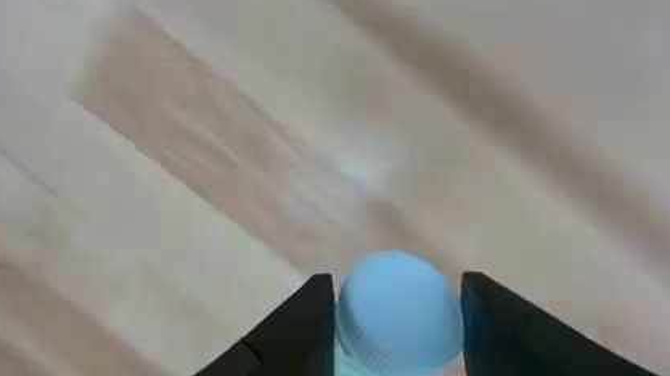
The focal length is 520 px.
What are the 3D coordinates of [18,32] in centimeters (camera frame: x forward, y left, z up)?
(19.8, 11.9, 5.8)

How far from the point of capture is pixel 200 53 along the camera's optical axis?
0.186m

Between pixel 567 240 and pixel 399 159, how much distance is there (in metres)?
0.065

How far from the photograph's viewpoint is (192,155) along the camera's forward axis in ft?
0.654

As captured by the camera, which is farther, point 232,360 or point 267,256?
point 267,256

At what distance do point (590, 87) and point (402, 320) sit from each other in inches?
4.33

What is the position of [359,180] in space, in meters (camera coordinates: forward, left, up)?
(0.188, -0.009, 0.002)

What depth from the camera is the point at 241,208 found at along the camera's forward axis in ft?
0.663

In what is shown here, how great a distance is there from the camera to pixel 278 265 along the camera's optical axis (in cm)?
20.7

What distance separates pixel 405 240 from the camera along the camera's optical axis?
191 mm

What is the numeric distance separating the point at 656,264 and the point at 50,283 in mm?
248

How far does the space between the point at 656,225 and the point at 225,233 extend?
0.508 ft

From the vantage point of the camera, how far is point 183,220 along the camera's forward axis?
0.688ft

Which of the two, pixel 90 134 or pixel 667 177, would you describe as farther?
pixel 90 134

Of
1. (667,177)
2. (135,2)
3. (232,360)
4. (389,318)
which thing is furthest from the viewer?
(135,2)

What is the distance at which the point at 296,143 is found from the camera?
0.619ft

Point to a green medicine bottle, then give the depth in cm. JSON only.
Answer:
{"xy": [392, 318], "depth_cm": 9.4}

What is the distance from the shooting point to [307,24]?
17.4 cm
